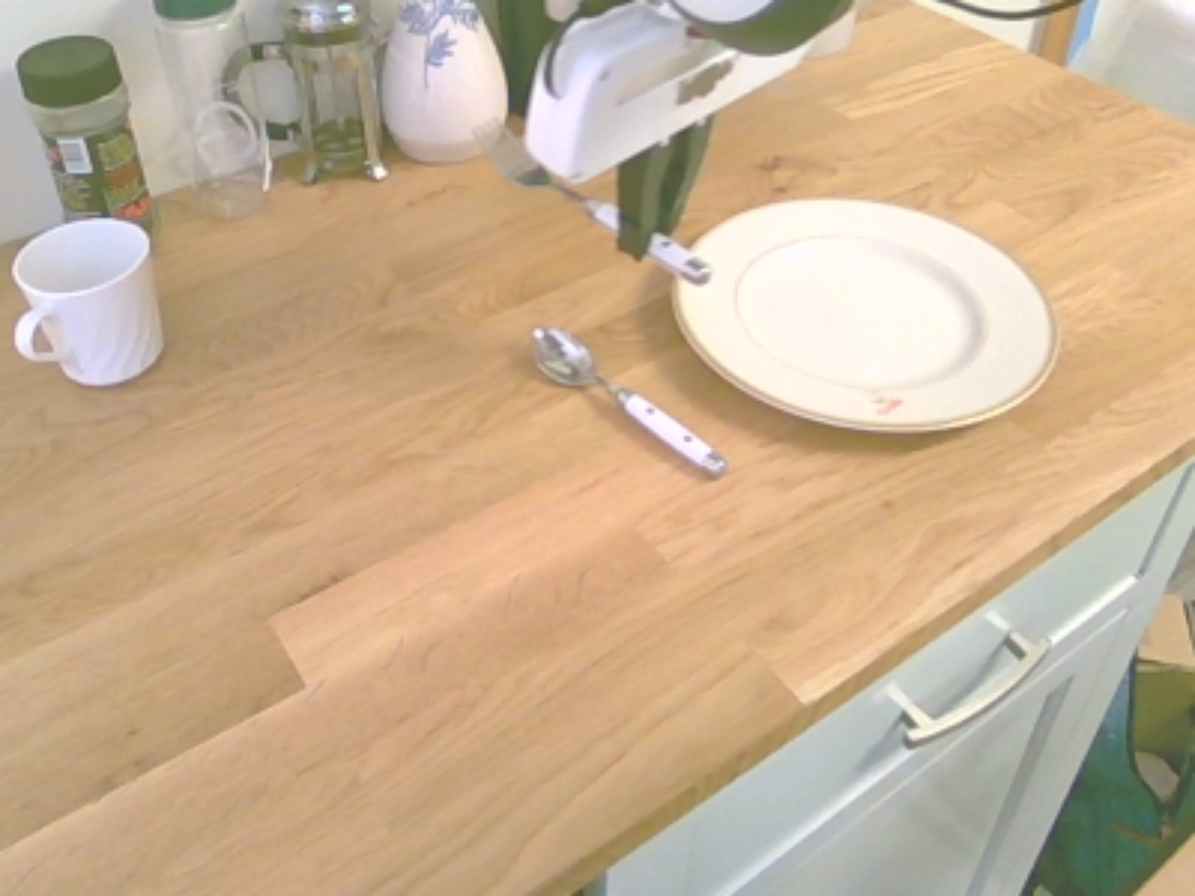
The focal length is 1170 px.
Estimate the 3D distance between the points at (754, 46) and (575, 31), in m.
0.13
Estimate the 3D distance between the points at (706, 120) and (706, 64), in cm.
5.3
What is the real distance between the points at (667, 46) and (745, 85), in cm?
9.2
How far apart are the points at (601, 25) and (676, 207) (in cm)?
16.6
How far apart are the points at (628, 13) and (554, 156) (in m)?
0.08
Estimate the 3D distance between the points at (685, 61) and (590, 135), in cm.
7.1
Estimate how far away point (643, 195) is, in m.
0.68
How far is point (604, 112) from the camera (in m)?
0.57
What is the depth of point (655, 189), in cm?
66.5
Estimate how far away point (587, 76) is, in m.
0.55
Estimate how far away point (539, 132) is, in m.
0.59
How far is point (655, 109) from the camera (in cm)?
60.3
